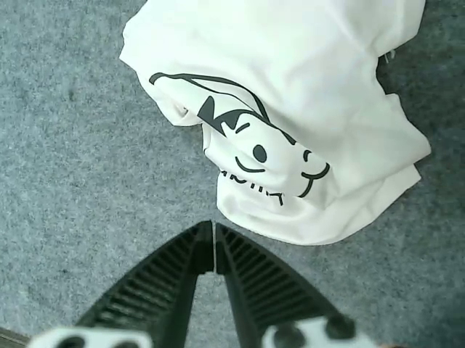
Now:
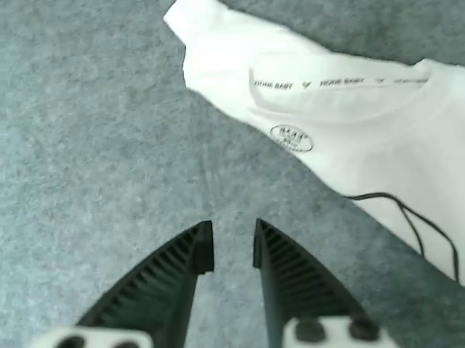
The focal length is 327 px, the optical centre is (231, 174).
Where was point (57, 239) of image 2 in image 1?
[153, 170]
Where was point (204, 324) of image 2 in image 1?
hidden
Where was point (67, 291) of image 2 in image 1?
[153, 227]
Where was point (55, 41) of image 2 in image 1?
out of view
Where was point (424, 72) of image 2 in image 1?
out of view
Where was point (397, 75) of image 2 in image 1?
out of view
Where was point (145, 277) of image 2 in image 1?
on the gripper
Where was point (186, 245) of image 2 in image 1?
on the gripper
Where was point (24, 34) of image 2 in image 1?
out of view
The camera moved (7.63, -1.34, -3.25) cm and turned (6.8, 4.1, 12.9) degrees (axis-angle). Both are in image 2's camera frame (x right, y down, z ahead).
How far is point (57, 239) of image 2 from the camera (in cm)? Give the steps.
Same point in image 1: (153, 170)
Lens distortion: small
Corrected for the turn = (153, 170) rotated by (-6.8, -4.1, -12.9) degrees = (133, 230)
Shift in x = 133 − 57 = 76 px
Pixels from centre = 133 − 231 = -98 px
Depth = (focal length × move right − pixels from centre × move ahead) ÷ shift = (327 × 7.63 − (-98) × (-3.25)) ÷ 76 = (2495.01 − 318.5) ÷ 76 = 2176.51 ÷ 76 = 28.6 cm
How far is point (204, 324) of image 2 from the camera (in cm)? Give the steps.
Same point in image 1: hidden, so can't triangulate
Depth by eye ≈ 27.2 cm
